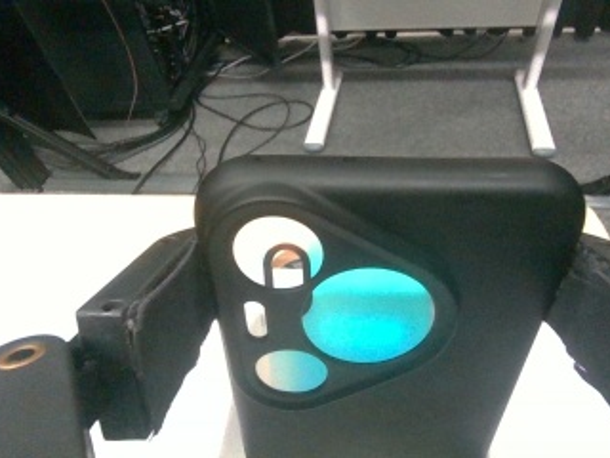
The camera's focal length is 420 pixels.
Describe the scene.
A black phone case with camera cutouts is held upright between two dark gripper fingers, above a white surface. Behind it are a grey floor, loose black cables and the metal legs of a piece of furniture.
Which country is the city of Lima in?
Lima is in Peru.
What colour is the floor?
The floor is grey.
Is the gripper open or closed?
The gripper is partly open, with a finger on each side of the object in front of it.
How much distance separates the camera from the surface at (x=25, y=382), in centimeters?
6.0 centimetres.
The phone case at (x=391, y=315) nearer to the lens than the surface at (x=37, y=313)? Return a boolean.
True
